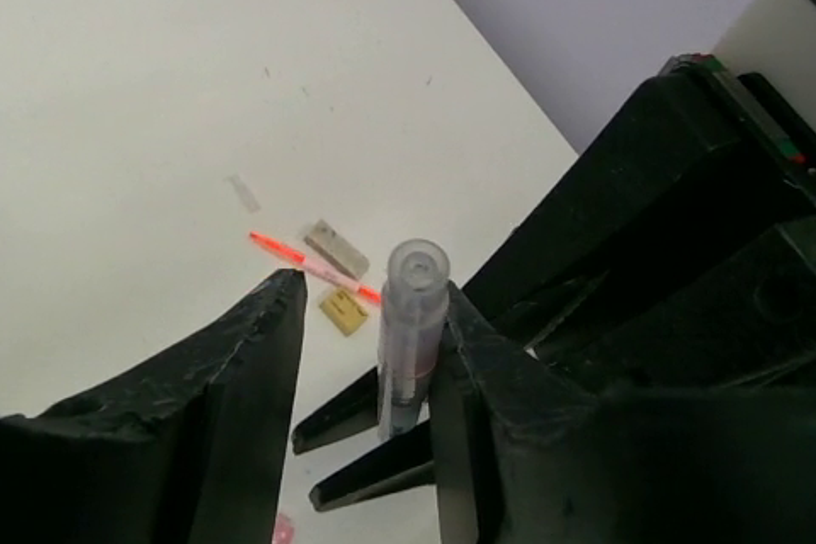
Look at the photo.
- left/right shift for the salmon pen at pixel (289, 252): Left: 7.1 cm.
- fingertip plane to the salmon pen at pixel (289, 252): 21.9 cm.
